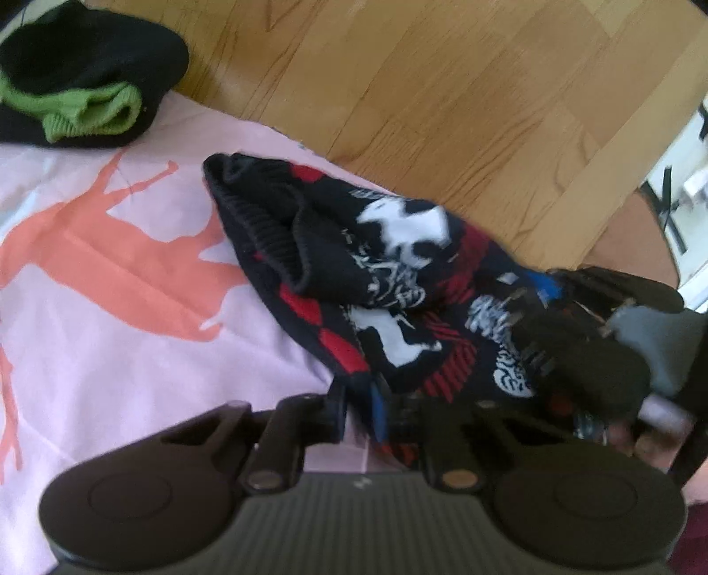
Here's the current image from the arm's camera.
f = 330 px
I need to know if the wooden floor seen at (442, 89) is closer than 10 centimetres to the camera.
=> No.
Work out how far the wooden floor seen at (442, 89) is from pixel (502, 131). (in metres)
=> 0.081 metres.
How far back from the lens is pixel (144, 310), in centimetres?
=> 12.1 centimetres.
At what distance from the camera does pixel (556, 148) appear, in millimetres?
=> 300 millimetres.
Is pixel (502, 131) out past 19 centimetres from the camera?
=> Yes.
